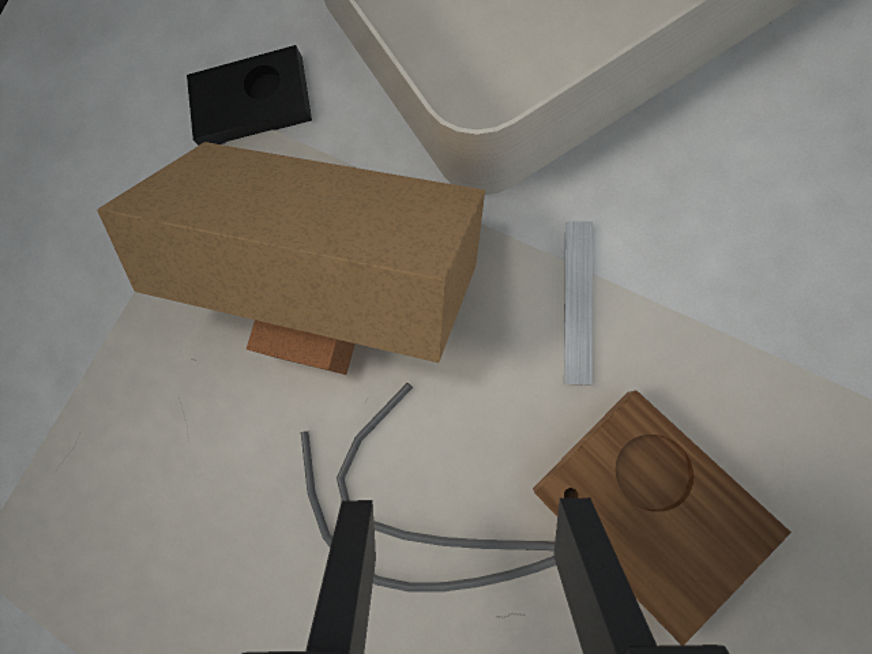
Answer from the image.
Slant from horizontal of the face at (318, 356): 0°
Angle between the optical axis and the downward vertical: 13°
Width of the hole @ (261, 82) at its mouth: 2.3 centimetres
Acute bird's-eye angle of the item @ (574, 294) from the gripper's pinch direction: 86°
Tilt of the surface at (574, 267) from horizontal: 0°
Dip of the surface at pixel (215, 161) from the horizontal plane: 38°
